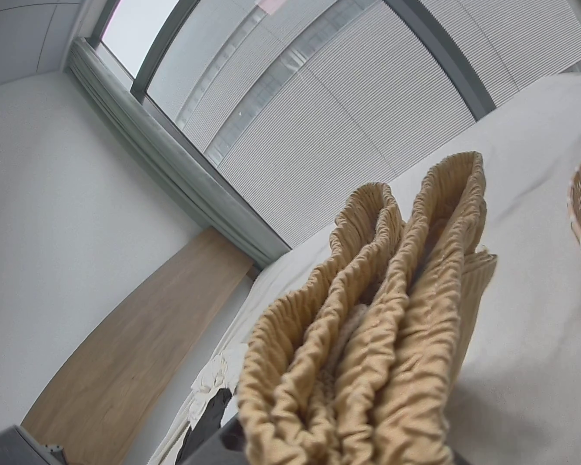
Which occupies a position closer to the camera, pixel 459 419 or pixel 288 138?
pixel 459 419

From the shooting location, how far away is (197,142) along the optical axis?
1.423 metres

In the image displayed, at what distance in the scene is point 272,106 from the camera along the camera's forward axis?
1.181 metres

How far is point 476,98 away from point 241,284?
5.391 ft

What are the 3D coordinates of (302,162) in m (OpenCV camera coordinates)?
(0.063, -0.399, 1.276)

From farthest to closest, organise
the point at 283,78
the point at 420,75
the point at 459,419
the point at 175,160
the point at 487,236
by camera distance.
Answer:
the point at 175,160
the point at 283,78
the point at 420,75
the point at 487,236
the point at 459,419

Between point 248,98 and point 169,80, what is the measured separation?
621 mm

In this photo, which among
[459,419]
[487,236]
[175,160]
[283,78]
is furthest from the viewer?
[175,160]

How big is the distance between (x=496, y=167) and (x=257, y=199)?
1288 mm

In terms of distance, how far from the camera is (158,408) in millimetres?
728

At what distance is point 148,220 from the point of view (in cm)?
125.9

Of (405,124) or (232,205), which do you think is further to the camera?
(232,205)

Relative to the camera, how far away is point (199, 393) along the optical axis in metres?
0.592

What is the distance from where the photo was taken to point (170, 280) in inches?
44.39

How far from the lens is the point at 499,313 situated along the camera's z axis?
20.3 cm

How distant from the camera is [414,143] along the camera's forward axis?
102.3 cm

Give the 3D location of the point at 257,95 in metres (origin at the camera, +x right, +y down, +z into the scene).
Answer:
(-0.203, -0.765, 1.175)

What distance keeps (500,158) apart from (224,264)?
142.4cm

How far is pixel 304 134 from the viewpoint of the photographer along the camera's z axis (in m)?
1.200

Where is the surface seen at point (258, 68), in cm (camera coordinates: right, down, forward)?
(-19.9, -89.8, 109.9)

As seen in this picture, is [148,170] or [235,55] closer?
[235,55]

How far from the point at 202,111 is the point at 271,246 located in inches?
38.18

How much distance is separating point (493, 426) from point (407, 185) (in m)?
0.830
